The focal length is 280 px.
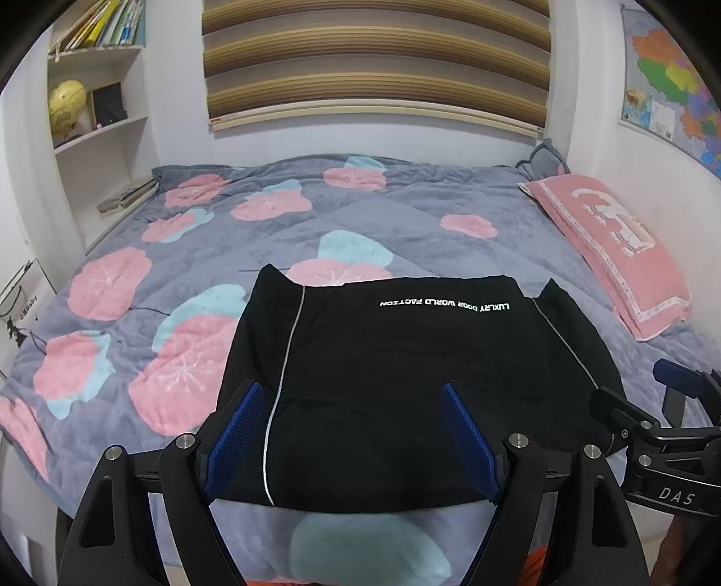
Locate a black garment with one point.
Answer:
(406, 374)

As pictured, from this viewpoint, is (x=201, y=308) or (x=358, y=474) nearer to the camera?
(x=358, y=474)

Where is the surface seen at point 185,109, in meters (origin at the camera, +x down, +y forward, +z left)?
(-0.819, 0.773, 0.719)

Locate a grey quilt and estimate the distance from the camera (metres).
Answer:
[253, 253], 0.589 metres

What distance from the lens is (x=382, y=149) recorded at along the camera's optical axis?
99.1 centimetres

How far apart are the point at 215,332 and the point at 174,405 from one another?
0.146 meters

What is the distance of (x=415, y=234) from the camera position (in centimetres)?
64.5

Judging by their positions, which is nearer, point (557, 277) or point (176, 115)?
point (557, 277)

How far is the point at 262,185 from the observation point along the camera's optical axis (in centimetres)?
88.4

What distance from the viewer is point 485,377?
0.318 m

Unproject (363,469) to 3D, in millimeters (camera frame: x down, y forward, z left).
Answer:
(167, 248, -6)

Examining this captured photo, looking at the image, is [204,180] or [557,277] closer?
[557,277]

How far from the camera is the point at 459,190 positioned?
0.849 m

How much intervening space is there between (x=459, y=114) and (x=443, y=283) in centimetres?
87.8

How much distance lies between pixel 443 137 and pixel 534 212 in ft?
1.557

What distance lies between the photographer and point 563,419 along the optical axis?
260 millimetres

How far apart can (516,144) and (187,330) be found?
134.6 cm

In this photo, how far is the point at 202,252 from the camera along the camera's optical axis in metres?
0.585

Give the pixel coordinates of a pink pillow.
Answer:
[613, 244]

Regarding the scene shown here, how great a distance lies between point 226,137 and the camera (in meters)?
0.903
